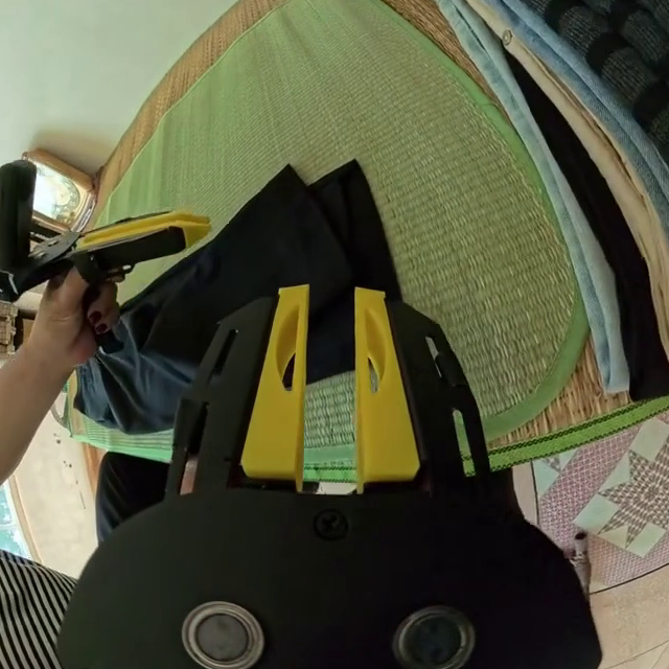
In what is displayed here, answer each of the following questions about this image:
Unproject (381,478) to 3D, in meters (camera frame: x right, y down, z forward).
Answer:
(0.011, 0.034, 0.064)

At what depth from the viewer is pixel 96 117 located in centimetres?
59.2

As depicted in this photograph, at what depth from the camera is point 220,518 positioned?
0.048 m

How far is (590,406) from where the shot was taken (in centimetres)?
13.8

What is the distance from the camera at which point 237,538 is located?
0.150 feet

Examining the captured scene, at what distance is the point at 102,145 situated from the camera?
0.706 metres

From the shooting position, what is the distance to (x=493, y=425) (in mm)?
167

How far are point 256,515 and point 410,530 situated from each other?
0.094ft

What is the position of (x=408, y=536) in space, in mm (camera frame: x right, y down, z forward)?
(13, 38, 47)

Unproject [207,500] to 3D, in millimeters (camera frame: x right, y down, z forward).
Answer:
(-25, 34, 51)

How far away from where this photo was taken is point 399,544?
0.046 m

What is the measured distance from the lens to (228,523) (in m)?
0.048

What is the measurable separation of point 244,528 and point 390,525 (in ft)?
0.088

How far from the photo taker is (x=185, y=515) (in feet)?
0.157

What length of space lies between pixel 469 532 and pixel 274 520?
0.122 feet
